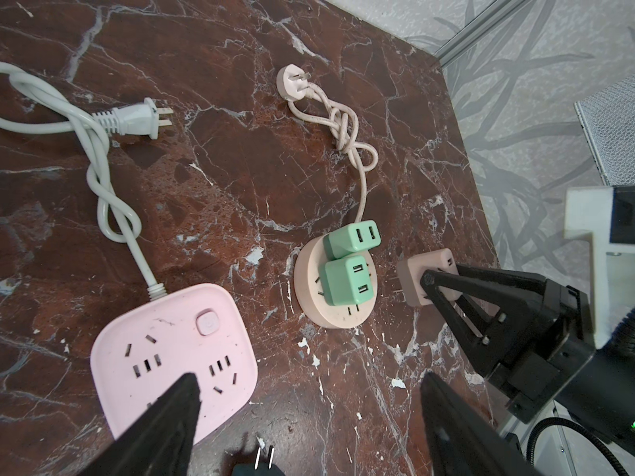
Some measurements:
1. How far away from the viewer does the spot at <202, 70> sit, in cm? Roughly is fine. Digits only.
28
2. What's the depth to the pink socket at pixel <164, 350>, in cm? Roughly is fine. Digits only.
19
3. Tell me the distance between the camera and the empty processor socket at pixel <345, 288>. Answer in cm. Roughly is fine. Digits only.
Not in the image
